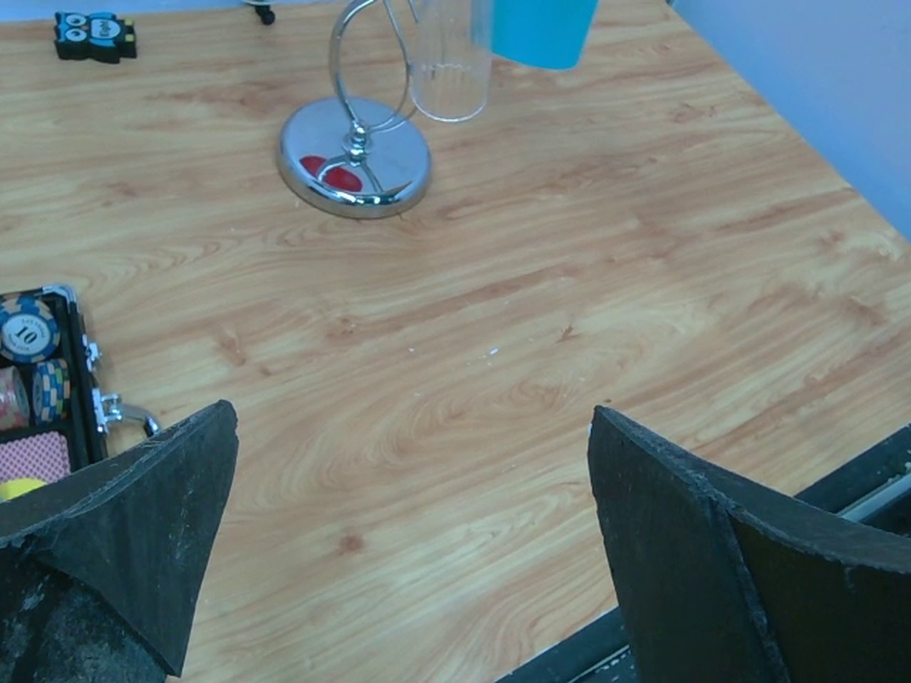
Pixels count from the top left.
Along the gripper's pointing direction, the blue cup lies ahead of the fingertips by 34.0 centimeters.
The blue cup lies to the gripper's right.
